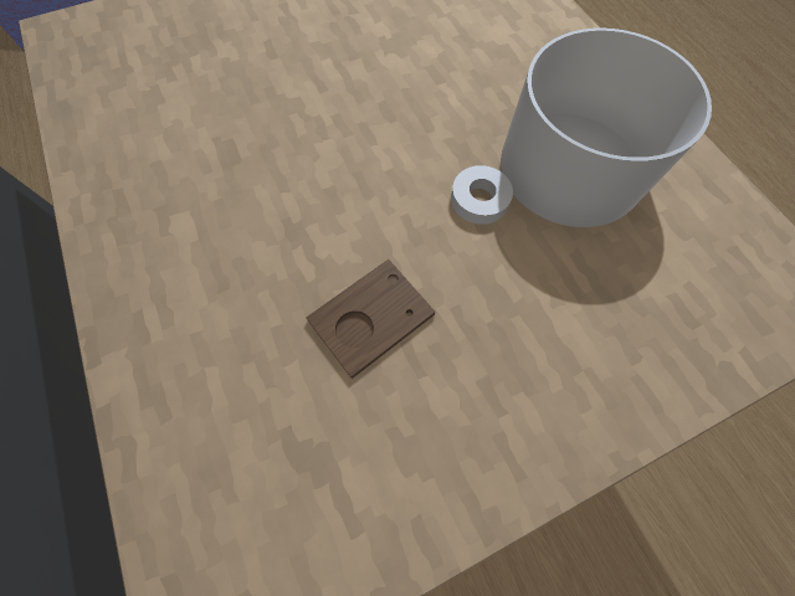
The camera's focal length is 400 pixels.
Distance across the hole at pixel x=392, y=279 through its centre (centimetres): 1.2
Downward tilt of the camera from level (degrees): 68
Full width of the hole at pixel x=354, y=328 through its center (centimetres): 4.0
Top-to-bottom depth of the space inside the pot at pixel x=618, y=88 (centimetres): 11.3
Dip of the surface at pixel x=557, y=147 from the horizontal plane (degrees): 90
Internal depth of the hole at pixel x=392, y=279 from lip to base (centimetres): 0.3
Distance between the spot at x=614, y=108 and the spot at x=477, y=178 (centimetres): 20.6
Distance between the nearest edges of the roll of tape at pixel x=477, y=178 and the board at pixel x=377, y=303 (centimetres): 10.6
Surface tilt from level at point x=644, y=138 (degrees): 89
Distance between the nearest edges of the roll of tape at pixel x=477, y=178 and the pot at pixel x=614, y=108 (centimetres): 0.5
